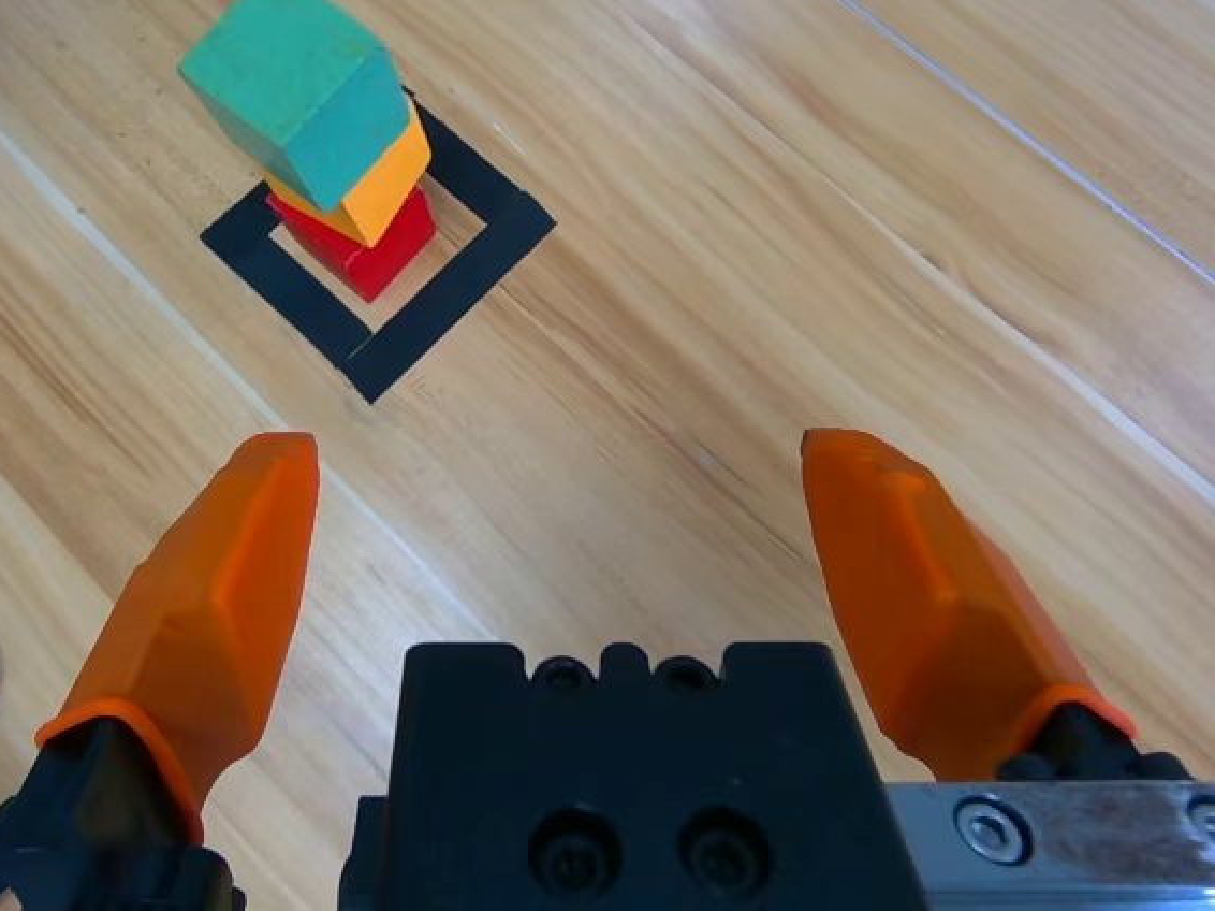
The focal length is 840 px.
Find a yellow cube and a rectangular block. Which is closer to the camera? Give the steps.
Yellow cube: at (387, 185), depth: about 27.6 cm
Rectangular block: at (297, 82), depth: about 21.8 cm
Compare the depths: 21.8 < 27.6
Answer: rectangular block
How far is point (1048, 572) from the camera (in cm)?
30.0
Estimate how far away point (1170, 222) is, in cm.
32.4
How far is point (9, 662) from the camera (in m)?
0.308
